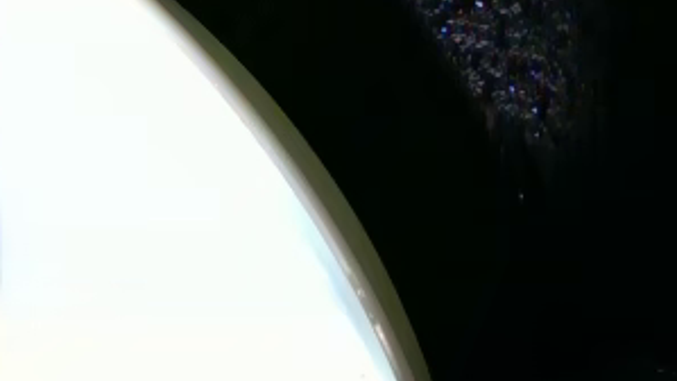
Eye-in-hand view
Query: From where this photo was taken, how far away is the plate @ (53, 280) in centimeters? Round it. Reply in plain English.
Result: The depth of the plate @ (53, 280) is 12 cm.
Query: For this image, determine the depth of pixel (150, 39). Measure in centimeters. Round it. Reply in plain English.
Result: Seen from the camera, pixel (150, 39) lies at a depth of 10 cm.
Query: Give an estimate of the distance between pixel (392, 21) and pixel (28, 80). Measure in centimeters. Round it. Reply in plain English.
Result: The segment joining pixel (392, 21) and pixel (28, 80) has a length of 5 cm.
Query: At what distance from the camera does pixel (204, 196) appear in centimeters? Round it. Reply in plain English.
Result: The distance from the camera to pixel (204, 196) is 10 cm.
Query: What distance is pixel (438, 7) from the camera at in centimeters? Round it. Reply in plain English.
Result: Measured from the camera, pixel (438, 7) is 8 cm away.
